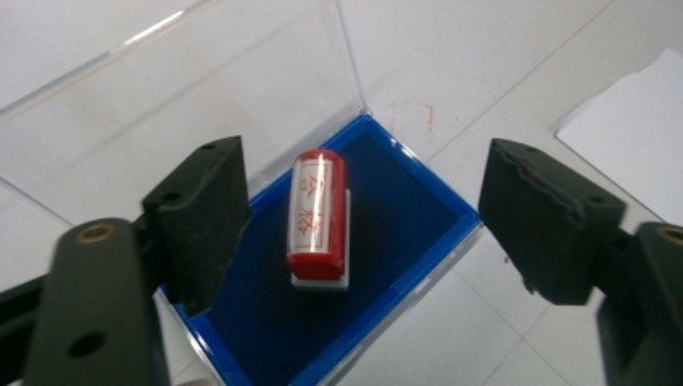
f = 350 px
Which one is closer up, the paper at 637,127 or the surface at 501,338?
surface at 501,338
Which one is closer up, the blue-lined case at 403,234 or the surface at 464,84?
blue-lined case at 403,234
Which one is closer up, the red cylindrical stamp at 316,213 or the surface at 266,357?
red cylindrical stamp at 316,213
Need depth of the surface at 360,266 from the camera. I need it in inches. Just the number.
6.3
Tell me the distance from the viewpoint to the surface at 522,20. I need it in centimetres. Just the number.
23.8
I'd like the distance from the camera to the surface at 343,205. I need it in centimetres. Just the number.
12.2
